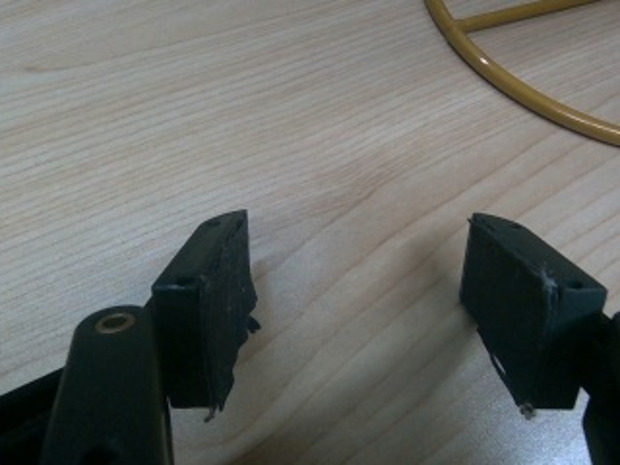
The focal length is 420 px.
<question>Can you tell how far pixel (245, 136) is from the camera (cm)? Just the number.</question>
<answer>17.1</answer>
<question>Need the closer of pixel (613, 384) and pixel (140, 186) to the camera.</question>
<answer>pixel (613, 384)</answer>
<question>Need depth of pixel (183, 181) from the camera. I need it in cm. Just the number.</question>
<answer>16.3</answer>
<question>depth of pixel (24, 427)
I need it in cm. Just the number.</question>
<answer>6.5</answer>
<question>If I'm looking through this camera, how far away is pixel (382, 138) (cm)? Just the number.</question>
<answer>17.0</answer>
